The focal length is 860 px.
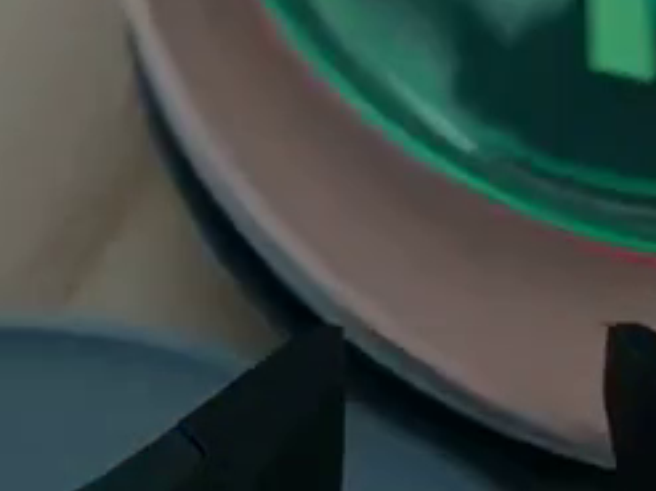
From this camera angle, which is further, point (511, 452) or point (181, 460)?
point (511, 452)

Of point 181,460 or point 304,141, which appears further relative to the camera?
point 304,141

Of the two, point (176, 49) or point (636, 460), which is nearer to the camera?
point (636, 460)

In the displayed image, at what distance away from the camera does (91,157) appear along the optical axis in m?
0.172

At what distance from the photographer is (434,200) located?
0.138 meters

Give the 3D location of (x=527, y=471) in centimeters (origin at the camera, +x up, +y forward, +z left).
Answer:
(-4.1, 15.7, -3.7)

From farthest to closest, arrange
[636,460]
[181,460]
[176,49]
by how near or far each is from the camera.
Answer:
1. [176,49]
2. [636,460]
3. [181,460]

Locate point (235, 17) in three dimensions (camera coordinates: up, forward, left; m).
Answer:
(0.037, 0.139, 0.015)

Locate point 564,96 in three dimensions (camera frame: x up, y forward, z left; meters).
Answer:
(0.027, 0.150, -0.042)

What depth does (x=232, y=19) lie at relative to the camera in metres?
0.139

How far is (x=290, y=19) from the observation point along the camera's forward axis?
0.471 feet

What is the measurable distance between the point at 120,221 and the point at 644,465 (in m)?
0.111

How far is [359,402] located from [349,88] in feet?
0.181

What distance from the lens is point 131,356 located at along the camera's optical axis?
0.495 ft

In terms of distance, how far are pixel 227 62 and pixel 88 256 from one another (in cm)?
5.1

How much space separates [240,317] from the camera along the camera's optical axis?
0.164 meters

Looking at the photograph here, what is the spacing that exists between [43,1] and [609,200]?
12.3cm

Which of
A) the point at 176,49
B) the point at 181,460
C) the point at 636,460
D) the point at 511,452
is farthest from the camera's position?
the point at 511,452

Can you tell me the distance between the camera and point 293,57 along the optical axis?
0.462ft

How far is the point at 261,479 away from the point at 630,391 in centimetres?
4.6

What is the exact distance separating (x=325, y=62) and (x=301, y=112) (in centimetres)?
1.1

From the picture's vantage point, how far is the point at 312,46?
143mm

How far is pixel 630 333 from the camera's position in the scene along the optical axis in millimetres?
99
